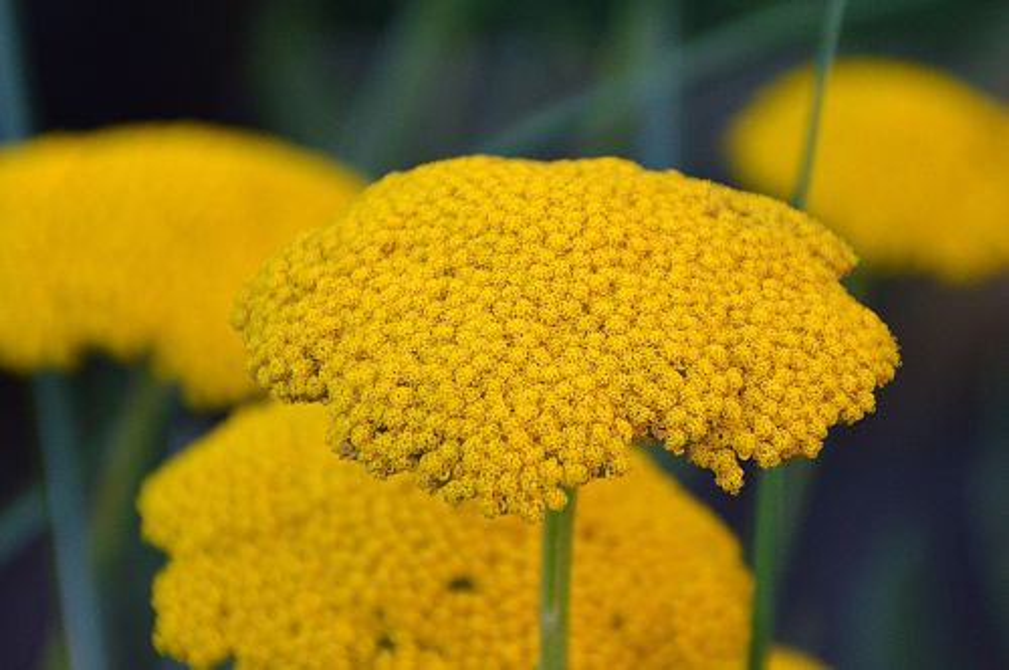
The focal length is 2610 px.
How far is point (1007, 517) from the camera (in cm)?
59.6
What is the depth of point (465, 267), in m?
0.340
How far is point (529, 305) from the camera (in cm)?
33.3
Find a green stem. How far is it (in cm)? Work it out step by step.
Position in the image: (128, 465)
Opposite edges: (97, 572), (150, 374)
Span in the image = sqrt((150 - 97)^2 + (572 - 374)^2) = 205 px
Actual span: about 3.8 cm
Depth = focal length * actual span / span in the image = 2610 * 3.8 / 205 = 48.4 cm
